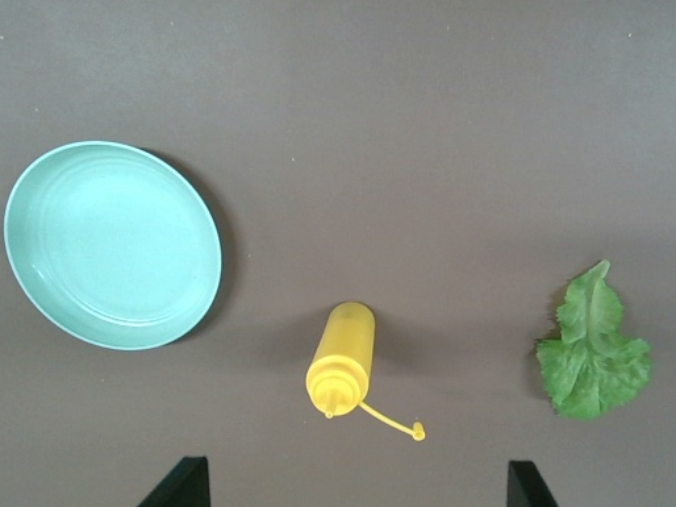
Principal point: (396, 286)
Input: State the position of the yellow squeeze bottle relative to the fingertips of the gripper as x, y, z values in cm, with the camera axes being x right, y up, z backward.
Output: (-2.9, 0.2, -21.7)
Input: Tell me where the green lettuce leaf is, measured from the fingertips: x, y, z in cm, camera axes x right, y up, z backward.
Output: (21.8, -2.6, -36.1)
